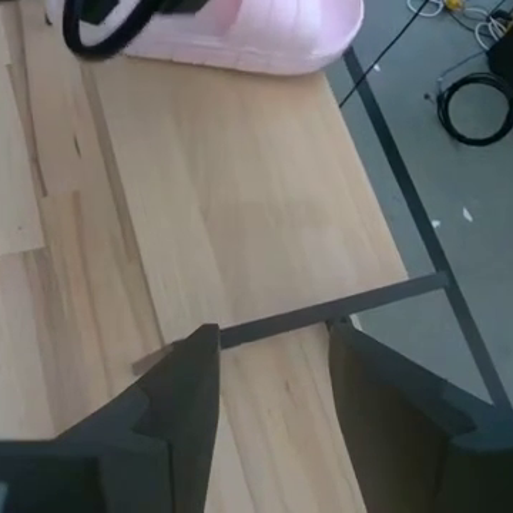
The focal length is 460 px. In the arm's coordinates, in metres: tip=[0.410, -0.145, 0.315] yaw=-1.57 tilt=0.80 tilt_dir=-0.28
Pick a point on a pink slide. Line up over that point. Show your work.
Pink slide: at (261, 36)
Where the gripper would land: (147, 421)
Offset right in the picture ~ 0.045 m
Offset up in the picture ~ 0.259 m
Picture right, in the arm's axes = (cos(yaw), sin(yaw)) = (cos(-1.57), sin(-1.57)) = (0.001, -1.000)
Picture up, in the arm's axes = (-sin(yaw), cos(yaw)) = (1.000, 0.001)
Move = offset right * picture right + offset up * picture up = 0.045 * (0.001, -1.000) + 0.259 * (1.000, 0.001) = (0.259, -0.045) m
Goal = tip + move = (0.410, -0.145) + (0.259, -0.045) = (0.669, -0.190) m
Length of the move = sqrt(0.259**2 + (-0.045)**2) = 0.263 m
Lined up to begin with (within 0.02 m)? 0.263 >= 0.02, so no
